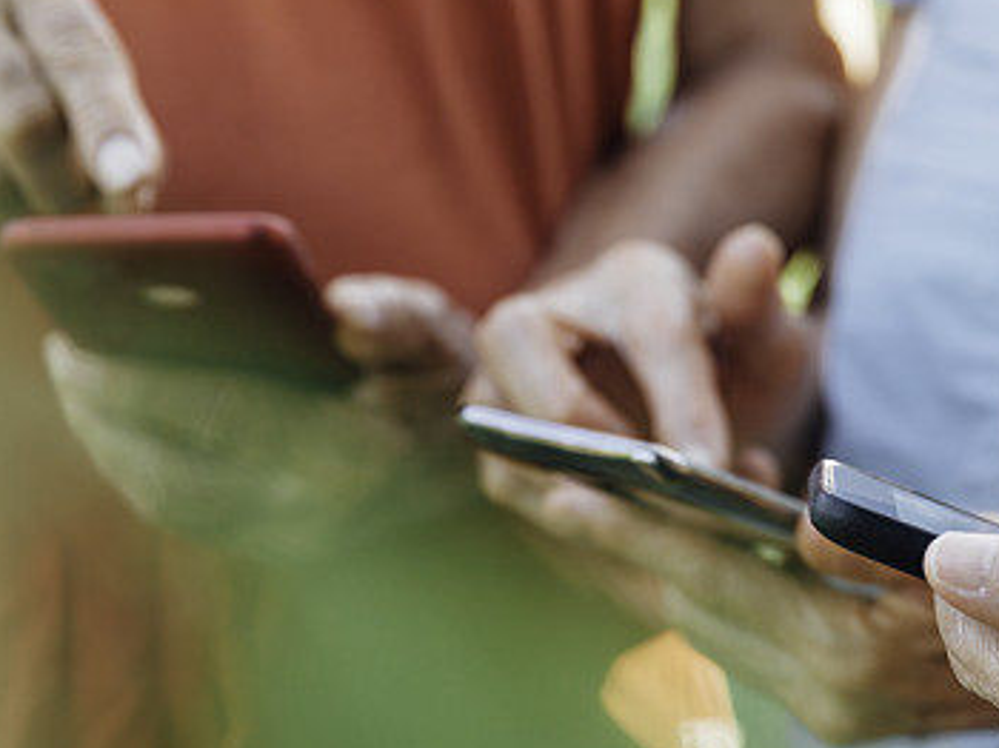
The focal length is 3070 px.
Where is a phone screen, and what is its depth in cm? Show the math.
Location: (640, 475)
Endpoints: (460, 415), (794, 523)
Span in the image = sqrt((794 - 460)**2 + (523 - 415)**2) = 351 px
Physical span ~ 11.4 cm
Depth = focal length * physical span / span in the image = 3070 * 11.4 / 351 = 99.7 cm
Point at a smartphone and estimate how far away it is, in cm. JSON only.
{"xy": [184, 292], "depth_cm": 104.9}
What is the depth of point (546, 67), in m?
1.246
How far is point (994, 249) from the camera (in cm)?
106.8
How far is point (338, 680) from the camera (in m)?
1.187
